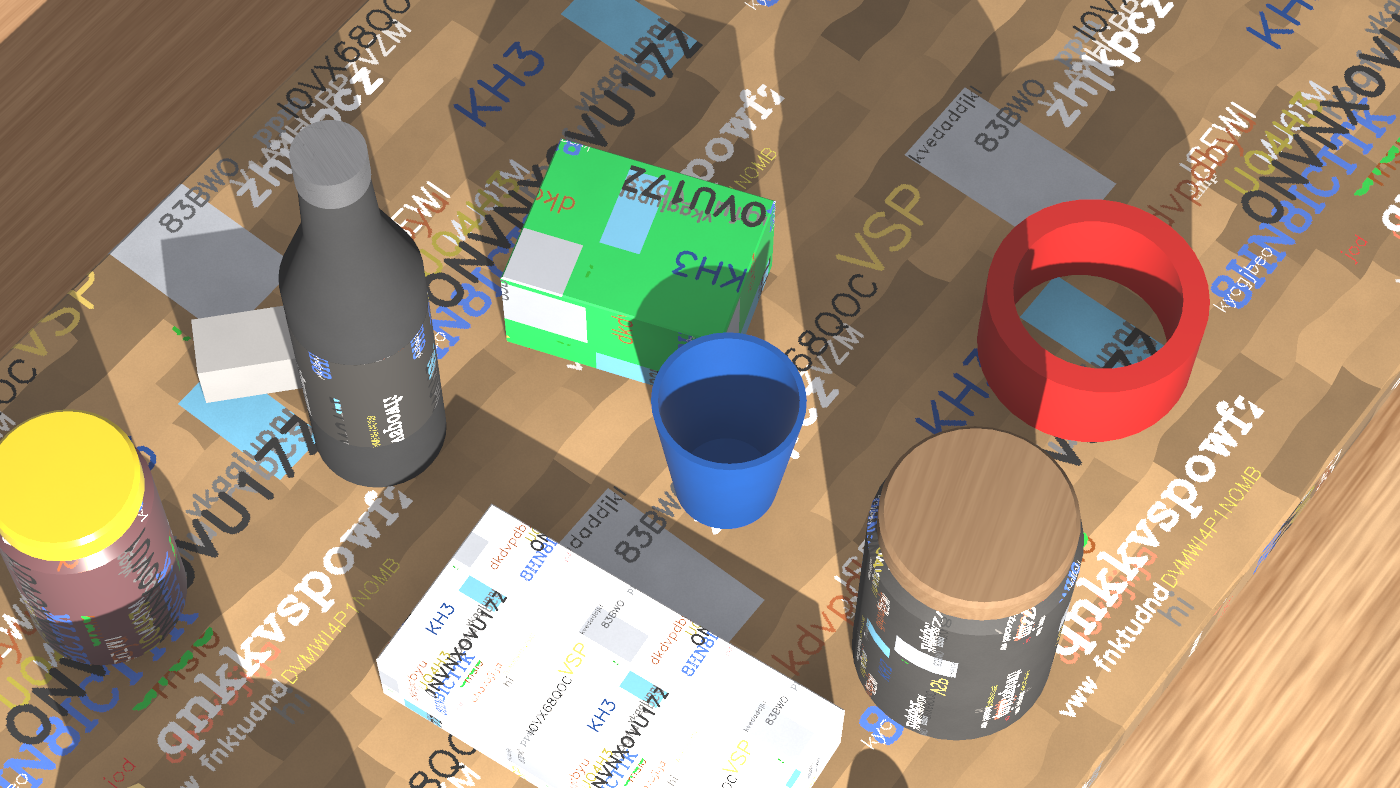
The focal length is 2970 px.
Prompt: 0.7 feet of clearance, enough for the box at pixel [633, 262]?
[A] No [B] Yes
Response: [B]

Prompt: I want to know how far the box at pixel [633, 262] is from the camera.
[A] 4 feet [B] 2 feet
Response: [A]

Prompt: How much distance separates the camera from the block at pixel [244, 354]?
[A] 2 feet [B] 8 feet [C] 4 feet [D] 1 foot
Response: [C]

